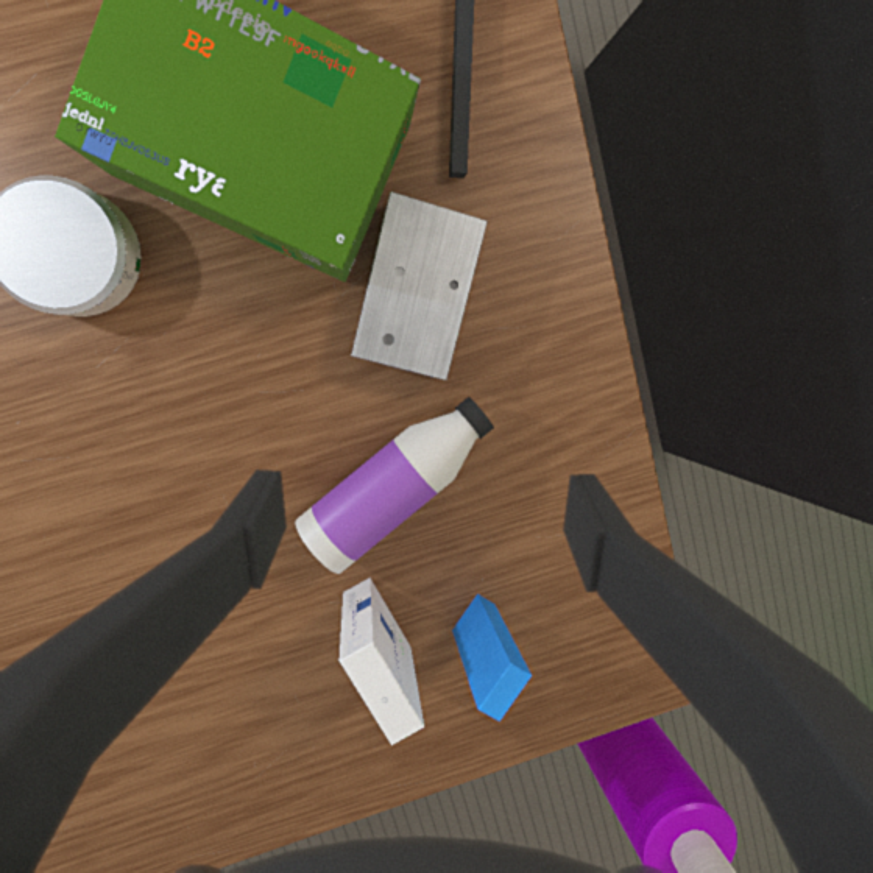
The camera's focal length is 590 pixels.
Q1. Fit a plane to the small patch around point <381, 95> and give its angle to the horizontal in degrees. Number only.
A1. 0

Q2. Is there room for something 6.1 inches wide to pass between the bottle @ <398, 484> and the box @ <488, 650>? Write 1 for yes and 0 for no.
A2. 0

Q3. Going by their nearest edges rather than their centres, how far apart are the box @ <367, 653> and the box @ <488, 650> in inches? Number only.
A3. 1.4

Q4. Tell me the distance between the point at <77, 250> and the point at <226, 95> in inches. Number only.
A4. 5.4

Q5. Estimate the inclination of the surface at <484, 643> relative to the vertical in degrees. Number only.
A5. 0

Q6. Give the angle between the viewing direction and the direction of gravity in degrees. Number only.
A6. 12

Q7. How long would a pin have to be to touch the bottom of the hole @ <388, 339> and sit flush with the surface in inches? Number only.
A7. 0.3

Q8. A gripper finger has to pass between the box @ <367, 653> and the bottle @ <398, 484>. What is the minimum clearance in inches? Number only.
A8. 1.0

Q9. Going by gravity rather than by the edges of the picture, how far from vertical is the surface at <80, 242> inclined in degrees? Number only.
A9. 90

